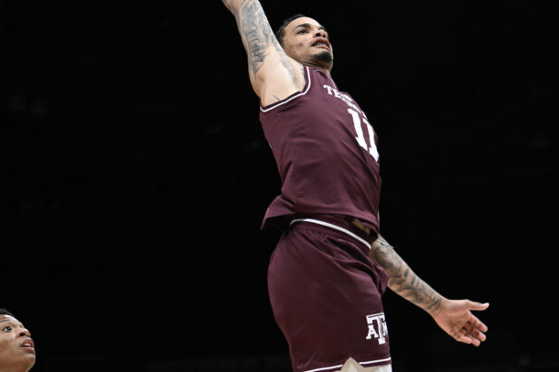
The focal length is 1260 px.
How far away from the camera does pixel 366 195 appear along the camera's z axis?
4742 mm

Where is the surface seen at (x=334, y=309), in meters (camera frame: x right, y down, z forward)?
(0.19, 0.43, 4.42)

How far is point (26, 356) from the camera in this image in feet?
16.3

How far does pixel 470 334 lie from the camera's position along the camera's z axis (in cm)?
515

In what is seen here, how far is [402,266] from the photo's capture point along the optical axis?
4.95 metres

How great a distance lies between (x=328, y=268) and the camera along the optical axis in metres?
4.45

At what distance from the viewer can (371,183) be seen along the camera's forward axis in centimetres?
481

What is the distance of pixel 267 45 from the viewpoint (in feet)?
15.4

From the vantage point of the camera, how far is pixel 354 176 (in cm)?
469

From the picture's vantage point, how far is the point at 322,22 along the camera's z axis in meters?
17.9

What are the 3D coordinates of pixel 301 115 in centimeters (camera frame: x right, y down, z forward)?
(8, -26, 467)
